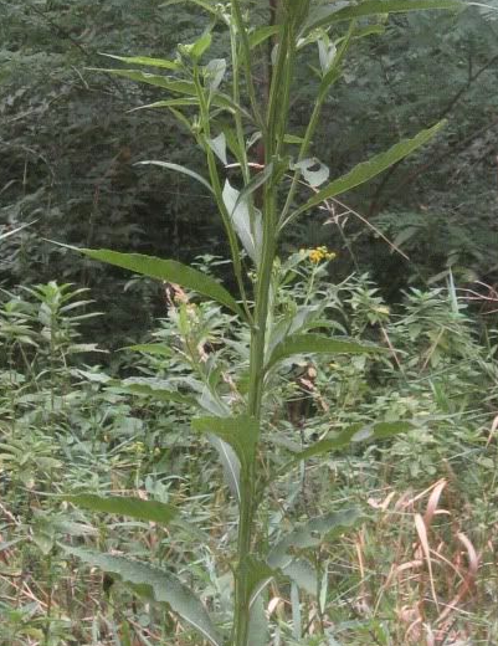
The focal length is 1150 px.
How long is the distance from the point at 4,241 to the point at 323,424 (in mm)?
2096

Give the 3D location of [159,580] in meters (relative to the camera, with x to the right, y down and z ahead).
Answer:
(-0.11, 0.33, 1.46)

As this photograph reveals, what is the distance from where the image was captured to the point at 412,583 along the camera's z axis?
267 cm

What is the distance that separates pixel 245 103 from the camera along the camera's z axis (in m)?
5.04

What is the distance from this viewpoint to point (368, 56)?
15.5 feet

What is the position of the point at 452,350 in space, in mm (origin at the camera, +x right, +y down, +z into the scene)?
(666, 91, 3725)

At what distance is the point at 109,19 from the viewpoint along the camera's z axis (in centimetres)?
450

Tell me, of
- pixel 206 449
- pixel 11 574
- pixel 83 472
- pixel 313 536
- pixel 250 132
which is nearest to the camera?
pixel 313 536

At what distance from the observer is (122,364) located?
463 cm

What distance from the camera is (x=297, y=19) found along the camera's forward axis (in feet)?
4.65

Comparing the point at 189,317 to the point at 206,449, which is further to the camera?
the point at 206,449

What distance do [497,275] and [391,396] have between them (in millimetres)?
1904

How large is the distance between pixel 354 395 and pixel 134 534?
28.9 inches

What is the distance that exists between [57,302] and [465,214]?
251 cm

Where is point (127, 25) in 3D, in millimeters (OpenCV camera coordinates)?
(-472, -1155, 4461)

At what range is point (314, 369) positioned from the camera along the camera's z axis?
322 centimetres

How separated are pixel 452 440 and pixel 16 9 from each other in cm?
252

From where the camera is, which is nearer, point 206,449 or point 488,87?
point 206,449

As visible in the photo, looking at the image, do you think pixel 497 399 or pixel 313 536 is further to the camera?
pixel 497 399

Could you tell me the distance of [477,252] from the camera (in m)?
4.51

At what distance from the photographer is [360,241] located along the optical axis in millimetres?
4818

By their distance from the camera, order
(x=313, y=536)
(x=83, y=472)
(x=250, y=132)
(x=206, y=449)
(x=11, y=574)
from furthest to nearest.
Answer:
(x=250, y=132), (x=206, y=449), (x=83, y=472), (x=11, y=574), (x=313, y=536)

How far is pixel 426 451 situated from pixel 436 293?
0.85m
